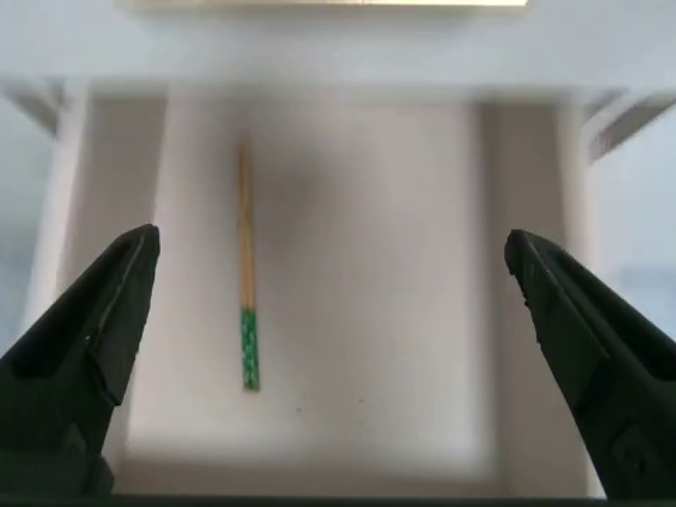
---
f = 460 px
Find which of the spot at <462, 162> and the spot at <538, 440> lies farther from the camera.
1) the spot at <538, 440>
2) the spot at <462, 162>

2)

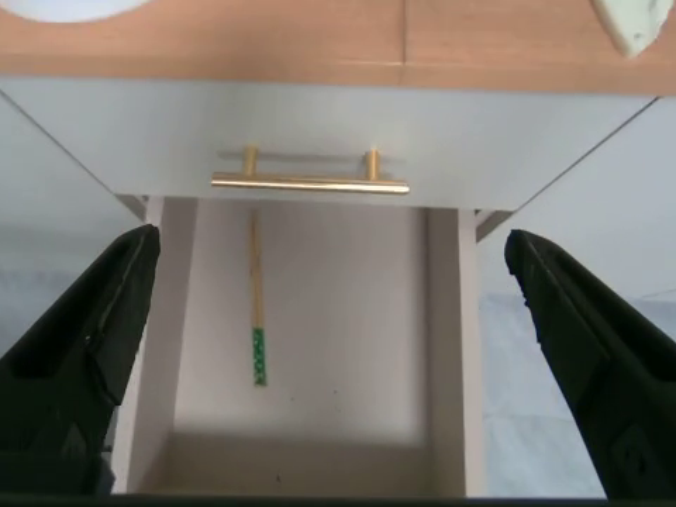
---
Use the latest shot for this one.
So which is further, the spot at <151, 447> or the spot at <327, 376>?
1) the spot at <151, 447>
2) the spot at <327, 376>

2)

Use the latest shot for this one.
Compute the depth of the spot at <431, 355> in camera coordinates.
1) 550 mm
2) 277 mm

1)

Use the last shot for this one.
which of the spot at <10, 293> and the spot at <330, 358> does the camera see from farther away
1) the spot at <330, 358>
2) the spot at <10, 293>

2)

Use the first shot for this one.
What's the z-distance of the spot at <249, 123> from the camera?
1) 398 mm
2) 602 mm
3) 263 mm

1)

